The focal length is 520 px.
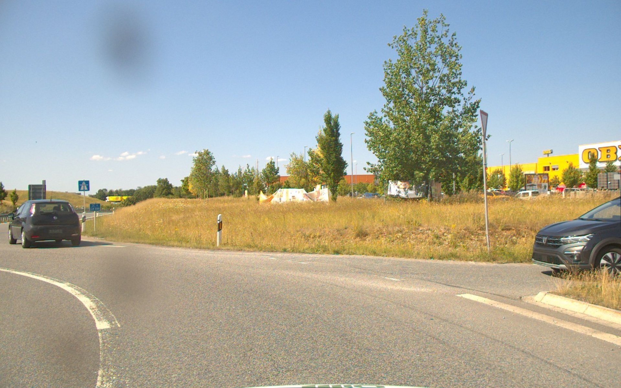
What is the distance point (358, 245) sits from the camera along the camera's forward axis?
45.7 feet

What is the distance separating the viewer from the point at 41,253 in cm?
1486

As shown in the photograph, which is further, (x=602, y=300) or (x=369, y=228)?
(x=369, y=228)

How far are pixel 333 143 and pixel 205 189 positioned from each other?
95.0 feet

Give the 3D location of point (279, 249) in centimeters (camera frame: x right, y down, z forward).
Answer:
(-99, 153, 1433)

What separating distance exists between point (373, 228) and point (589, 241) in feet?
27.8

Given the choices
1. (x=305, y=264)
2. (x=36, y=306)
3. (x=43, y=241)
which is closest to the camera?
(x=36, y=306)

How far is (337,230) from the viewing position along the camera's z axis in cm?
1814

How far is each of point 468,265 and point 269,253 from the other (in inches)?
201

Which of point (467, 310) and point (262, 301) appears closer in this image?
point (467, 310)

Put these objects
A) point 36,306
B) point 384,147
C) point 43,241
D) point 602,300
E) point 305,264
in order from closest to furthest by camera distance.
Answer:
point 602,300 → point 36,306 → point 305,264 → point 43,241 → point 384,147

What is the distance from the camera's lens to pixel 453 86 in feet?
95.2

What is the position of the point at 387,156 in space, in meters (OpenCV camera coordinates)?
(3.98, -1.84, 29.02)

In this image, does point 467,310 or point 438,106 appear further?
point 438,106

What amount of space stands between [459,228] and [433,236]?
1096 mm

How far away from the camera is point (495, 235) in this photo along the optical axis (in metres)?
16.3

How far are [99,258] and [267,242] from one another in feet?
15.2

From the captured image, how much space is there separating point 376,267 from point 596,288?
449 cm

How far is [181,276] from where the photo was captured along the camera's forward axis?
32.1 ft

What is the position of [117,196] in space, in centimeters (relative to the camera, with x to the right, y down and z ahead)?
(-998, 27, 2632)

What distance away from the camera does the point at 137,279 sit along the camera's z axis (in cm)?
956

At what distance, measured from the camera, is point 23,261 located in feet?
41.8

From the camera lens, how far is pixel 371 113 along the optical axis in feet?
102
